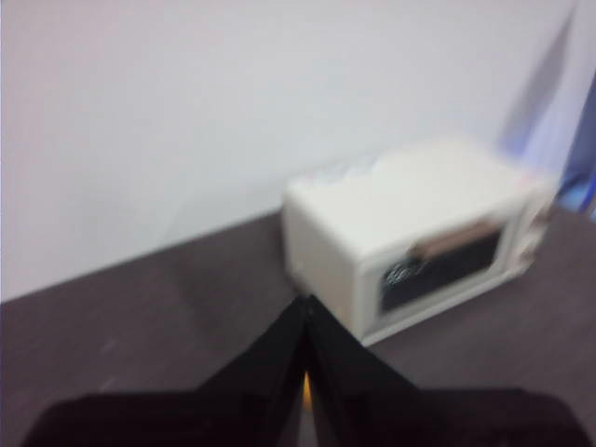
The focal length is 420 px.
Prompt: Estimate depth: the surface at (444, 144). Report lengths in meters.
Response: Roughly 0.755 m.

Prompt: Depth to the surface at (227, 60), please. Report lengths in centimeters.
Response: Roughly 71.6 cm.

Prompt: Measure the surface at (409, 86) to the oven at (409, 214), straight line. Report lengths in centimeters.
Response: Roughly 49.5 cm.

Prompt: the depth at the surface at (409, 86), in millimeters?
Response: Roughly 956 mm.

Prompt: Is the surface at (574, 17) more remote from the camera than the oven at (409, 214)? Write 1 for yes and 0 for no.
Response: 1

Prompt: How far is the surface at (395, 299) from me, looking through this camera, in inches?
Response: Roughly 23.1 in.

